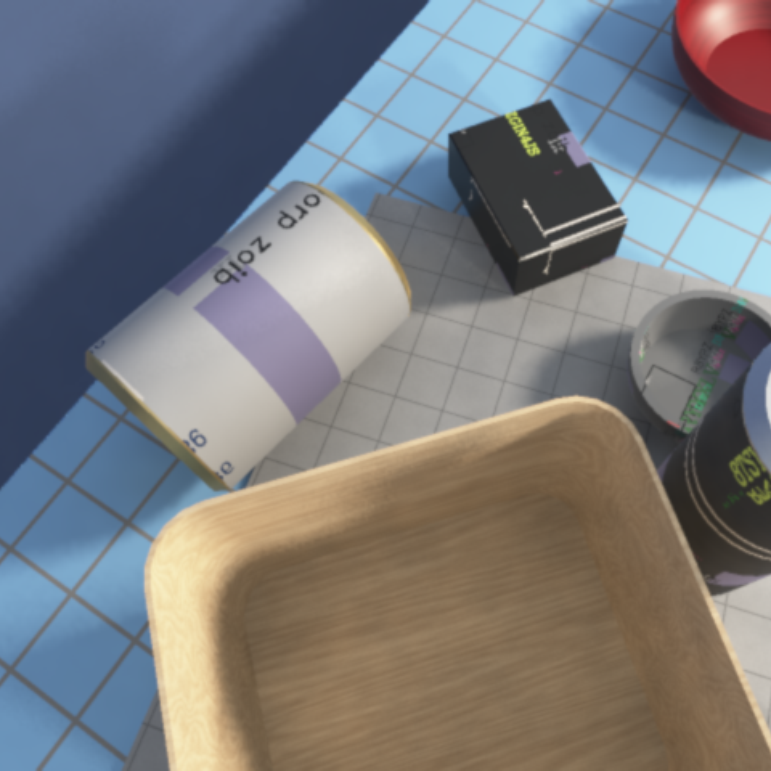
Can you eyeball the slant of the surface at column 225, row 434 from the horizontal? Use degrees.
59
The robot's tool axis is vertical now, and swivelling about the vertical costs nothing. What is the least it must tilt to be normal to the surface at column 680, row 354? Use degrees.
0
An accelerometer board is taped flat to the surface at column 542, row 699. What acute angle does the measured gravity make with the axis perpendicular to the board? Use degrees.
0
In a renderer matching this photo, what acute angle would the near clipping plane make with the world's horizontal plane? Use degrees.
24
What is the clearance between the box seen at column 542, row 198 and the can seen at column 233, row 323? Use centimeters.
5.0
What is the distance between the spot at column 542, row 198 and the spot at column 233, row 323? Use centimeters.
15.1
